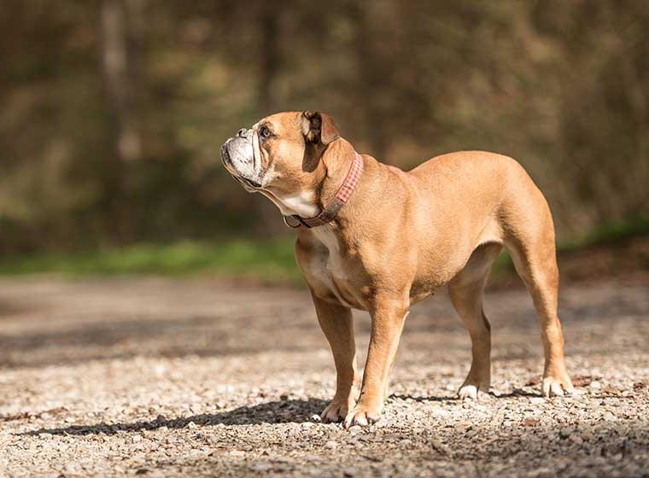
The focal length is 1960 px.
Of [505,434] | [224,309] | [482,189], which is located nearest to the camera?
[505,434]

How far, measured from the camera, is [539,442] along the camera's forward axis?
852 cm

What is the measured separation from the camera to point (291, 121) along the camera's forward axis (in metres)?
10.0

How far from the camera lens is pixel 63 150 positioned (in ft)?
205

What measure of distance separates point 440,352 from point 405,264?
676cm

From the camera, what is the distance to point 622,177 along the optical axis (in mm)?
32344

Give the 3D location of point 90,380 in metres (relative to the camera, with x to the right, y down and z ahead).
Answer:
(-1.85, 1.12, 15.51)

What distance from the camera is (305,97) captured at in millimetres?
55969

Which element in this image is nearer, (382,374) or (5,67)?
(382,374)

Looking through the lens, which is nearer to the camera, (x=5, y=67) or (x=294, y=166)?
(x=294, y=166)

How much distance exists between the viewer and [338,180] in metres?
9.89

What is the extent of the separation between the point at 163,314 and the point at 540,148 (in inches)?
355

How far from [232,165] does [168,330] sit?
1344 cm

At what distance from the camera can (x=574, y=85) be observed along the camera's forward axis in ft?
105

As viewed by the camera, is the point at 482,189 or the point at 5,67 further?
the point at 5,67

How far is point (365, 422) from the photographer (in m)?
9.66

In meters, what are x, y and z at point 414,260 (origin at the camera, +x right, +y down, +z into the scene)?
(0.46, 0.11, 10.09)

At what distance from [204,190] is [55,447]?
54.1m

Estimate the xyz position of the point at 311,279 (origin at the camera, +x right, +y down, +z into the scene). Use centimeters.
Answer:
(-7, 21, 1003)

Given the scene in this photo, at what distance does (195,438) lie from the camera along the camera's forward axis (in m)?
9.91

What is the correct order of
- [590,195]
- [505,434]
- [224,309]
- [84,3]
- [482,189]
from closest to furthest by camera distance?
[505,434], [482,189], [224,309], [590,195], [84,3]

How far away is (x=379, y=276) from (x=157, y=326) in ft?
47.7

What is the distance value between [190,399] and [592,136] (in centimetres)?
2044
